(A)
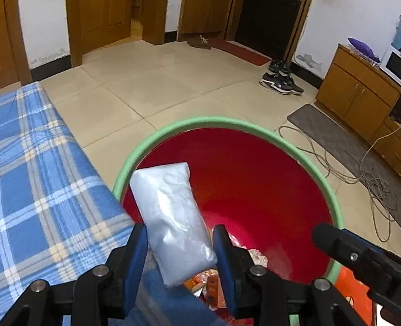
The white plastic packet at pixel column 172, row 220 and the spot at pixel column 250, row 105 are 139 centimetres apart.
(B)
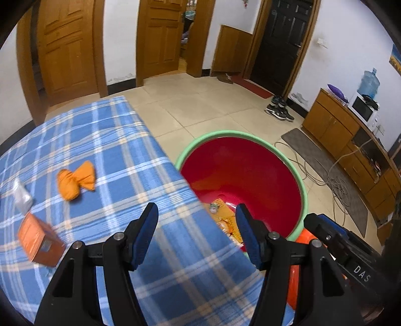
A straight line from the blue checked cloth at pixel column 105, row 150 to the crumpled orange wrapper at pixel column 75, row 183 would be 8 centimetres long.
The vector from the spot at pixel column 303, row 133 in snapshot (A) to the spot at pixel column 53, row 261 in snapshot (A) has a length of 143 centimetres.
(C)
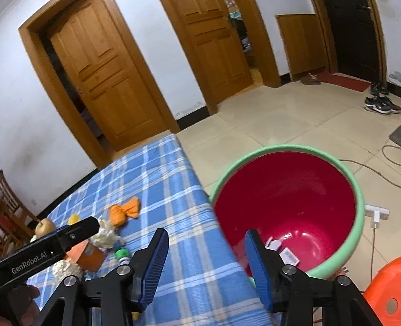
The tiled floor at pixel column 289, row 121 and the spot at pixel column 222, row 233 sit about 141 centimetres from each other.
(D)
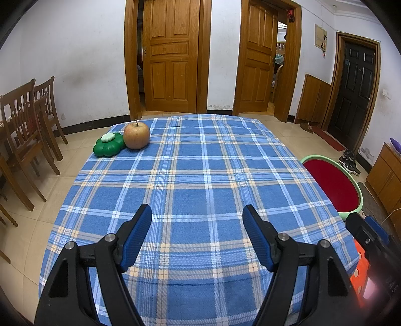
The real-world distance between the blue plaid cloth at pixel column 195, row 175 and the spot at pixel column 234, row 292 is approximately 21 centimetres.
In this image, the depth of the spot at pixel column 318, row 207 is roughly 23 centimetres.
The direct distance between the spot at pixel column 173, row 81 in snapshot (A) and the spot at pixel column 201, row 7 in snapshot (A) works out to 124 centimetres.
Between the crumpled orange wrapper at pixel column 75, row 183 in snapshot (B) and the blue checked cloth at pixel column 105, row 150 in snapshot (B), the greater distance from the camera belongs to the blue checked cloth.
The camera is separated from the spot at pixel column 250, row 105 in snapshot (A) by 139 centimetres.
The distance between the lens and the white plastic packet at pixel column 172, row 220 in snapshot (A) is 11 centimetres.
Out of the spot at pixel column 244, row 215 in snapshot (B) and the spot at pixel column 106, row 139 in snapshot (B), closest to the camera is the spot at pixel column 244, row 215 in snapshot (B).
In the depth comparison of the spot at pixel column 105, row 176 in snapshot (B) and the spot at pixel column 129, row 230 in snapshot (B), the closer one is the spot at pixel column 129, row 230 in snapshot (B).
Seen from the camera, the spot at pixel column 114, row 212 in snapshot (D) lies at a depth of 21 centimetres.
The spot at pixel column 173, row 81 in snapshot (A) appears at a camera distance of 145 centimetres.
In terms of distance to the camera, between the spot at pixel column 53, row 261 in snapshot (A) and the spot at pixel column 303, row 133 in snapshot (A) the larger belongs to the spot at pixel column 303, row 133 in snapshot (A).
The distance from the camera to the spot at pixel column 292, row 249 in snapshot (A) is 27 centimetres.
